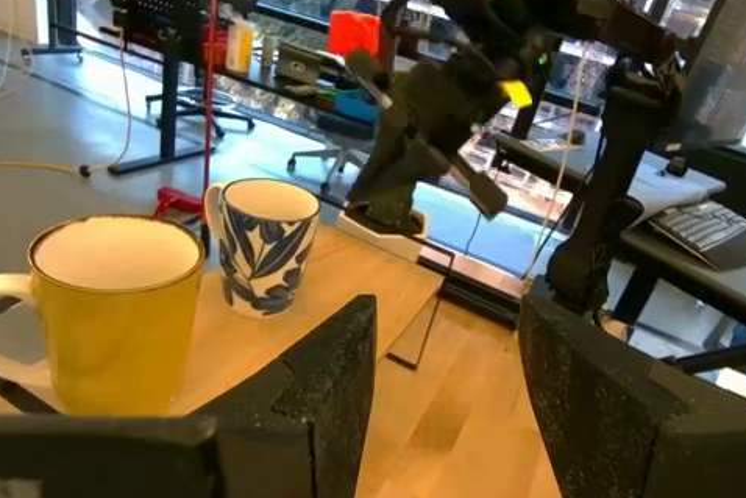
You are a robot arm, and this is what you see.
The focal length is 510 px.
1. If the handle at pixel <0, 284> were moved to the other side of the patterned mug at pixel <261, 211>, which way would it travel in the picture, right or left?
right
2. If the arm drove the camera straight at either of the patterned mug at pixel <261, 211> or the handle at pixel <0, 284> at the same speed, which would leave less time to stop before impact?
the handle
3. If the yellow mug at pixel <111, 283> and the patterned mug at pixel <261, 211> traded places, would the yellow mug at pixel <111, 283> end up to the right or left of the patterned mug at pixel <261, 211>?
right
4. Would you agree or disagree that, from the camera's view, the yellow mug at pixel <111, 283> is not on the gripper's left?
disagree
